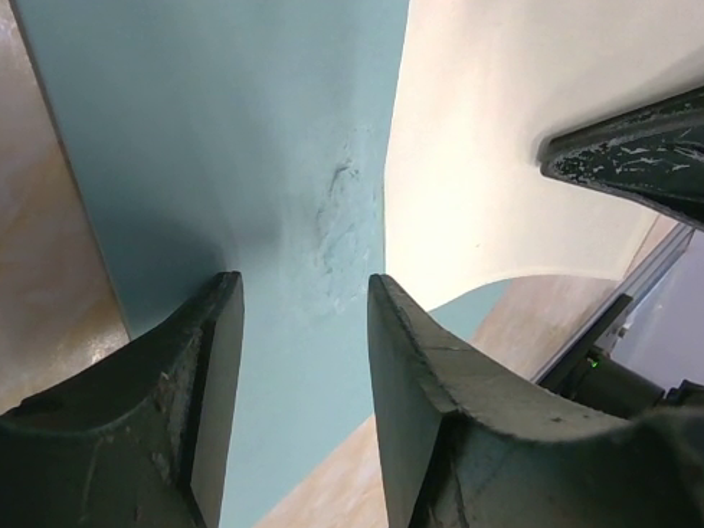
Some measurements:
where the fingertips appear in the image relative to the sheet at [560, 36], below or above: below
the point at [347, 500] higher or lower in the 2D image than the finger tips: lower
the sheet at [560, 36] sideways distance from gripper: right by 6.9 centimeters
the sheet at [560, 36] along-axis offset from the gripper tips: 5.9 centimeters
